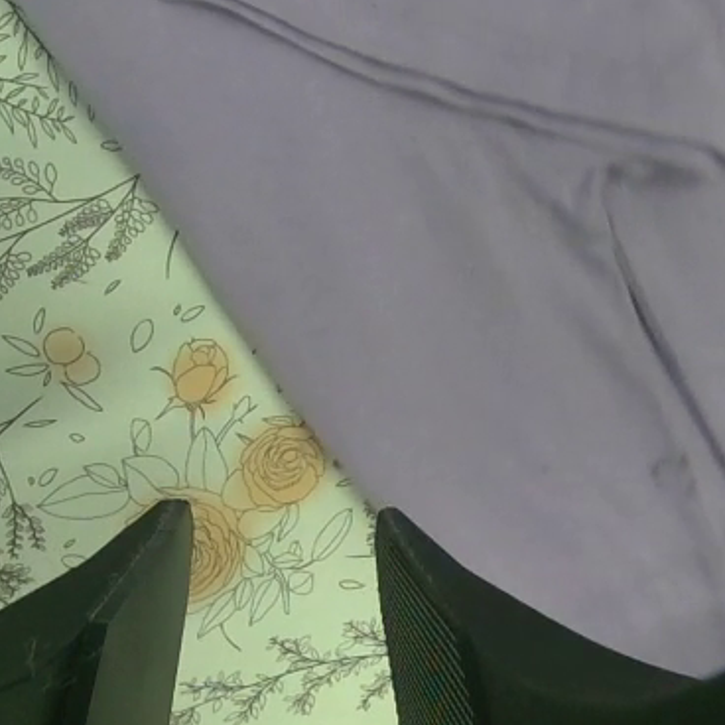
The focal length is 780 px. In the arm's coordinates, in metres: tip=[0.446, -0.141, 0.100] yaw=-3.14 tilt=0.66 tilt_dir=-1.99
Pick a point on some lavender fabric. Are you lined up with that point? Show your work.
Lavender fabric: at (560, 223)
Spot straight below the gripper: (195, 413)
Offset right in the image ≈ 0.115 m
Offset up in the image ≈ 0.054 m
Image right, in the arm's axes = (cos(yaw), sin(yaw)) = (cos(-3.14), sin(-3.14)) = (-1.000, -0.002)
Image up, in the arm's axes = (-sin(yaw), cos(yaw)) = (0.002, -1.000)
Move = offset right · image right + offset up · image up = 0.115 · (-1.000, -0.002) + 0.054 · (0.002, -1.000) = (-0.115, -0.054) m
New position = tip + move = (0.446, -0.141) + (-0.115, -0.054) = (0.331, -0.195) m
Length of the move = √((-0.115)² + (-0.054)²) = 0.127 m
Lined up (within 0.02 m)? 0.127 ≥ 0.02, so no
